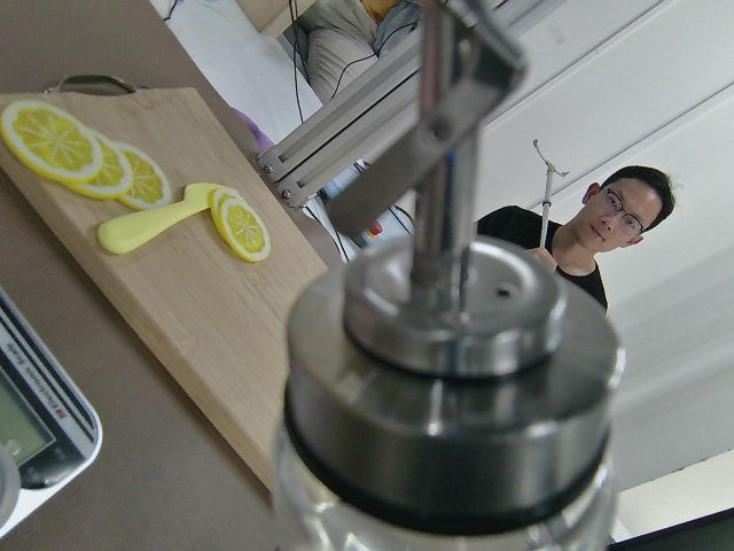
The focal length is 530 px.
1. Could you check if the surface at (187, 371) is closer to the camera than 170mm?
No.
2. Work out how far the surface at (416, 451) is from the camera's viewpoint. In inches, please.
5.6in.
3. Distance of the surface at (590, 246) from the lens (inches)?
58.2in.
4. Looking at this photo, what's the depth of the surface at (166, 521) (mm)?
275mm.
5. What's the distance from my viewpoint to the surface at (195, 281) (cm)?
36.6cm.
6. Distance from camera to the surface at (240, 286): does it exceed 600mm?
No.
